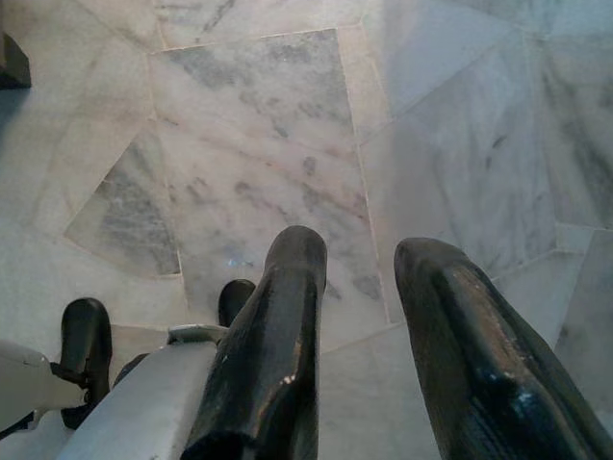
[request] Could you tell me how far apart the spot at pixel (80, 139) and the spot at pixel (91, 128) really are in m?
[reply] 0.025 metres.
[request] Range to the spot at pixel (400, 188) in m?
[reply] 0.653 metres.
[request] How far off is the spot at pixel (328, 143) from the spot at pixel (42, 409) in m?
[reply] 0.513 metres.
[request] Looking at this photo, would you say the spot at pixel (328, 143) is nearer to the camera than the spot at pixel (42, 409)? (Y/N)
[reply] N.
